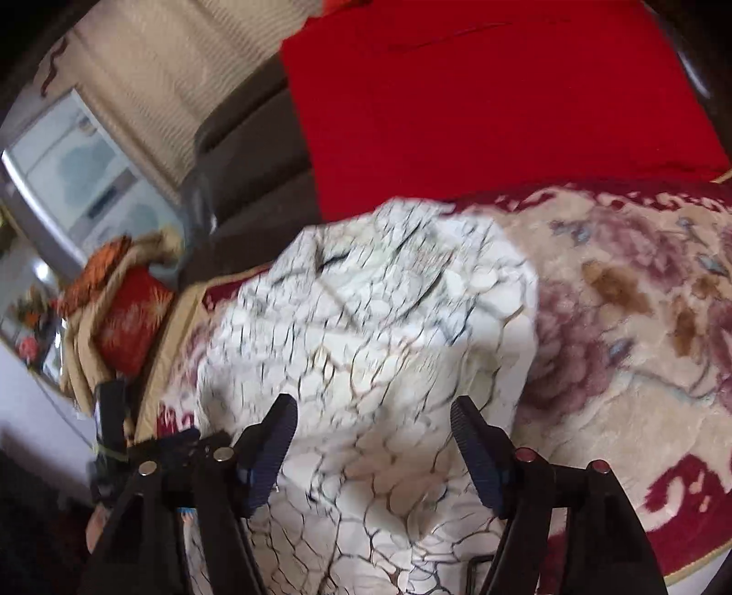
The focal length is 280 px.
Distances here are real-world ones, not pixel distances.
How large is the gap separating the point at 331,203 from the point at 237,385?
323mm

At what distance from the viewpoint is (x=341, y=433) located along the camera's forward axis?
0.682 ft

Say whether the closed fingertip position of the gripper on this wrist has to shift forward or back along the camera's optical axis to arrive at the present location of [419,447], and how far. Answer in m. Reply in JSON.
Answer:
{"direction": "forward", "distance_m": 0.038}

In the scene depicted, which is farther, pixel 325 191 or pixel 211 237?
pixel 211 237

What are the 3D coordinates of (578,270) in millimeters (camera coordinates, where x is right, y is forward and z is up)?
(189, 199, 46)

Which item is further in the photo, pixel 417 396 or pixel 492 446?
pixel 417 396

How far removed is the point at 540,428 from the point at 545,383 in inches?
1.36

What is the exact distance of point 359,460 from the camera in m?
0.181

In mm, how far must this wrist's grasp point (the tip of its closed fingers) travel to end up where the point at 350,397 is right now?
107

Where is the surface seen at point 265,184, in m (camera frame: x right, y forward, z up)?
(-0.267, 0.613, 0.347)

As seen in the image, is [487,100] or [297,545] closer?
[297,545]

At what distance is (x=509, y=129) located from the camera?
0.920 ft

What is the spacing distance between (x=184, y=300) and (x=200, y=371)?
0.395m

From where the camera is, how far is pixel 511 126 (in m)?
0.277

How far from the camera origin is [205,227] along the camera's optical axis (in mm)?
728

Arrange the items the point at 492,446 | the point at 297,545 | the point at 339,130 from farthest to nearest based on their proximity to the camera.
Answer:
the point at 339,130, the point at 297,545, the point at 492,446

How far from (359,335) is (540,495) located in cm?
21.4

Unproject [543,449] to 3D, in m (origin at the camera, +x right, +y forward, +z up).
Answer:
(0.119, 0.151, -0.088)

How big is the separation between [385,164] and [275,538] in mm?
474

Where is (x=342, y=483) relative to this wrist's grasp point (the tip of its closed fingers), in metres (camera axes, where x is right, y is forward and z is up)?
(-0.021, 0.043, -0.077)

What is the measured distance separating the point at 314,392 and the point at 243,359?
5.50 inches

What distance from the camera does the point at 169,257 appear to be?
0.719 m

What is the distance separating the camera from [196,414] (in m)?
0.321

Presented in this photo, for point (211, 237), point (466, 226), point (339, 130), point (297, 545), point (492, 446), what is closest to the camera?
point (492, 446)

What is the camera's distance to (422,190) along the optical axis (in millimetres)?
370

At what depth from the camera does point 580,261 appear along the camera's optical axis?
0.202 metres

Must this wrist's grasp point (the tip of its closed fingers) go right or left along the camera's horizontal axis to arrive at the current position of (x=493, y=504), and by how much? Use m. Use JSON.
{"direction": "right", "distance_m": 0.036}
